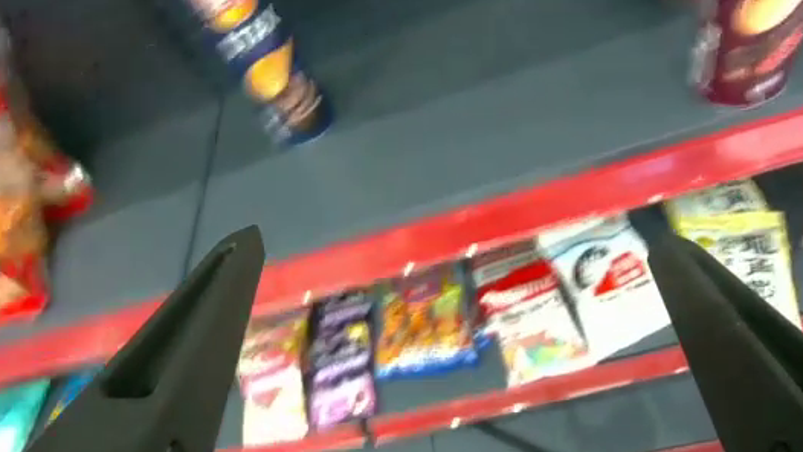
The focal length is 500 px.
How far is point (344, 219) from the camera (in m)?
0.438
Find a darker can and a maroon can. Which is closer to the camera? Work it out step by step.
Darker can: pixel (251, 38), depth ≈ 42.4 cm
Maroon can: pixel (756, 16), depth ≈ 31.0 cm
Compare the depths: 31.0 < 42.4
Answer: maroon can
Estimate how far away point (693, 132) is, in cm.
36.9
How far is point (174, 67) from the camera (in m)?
0.608
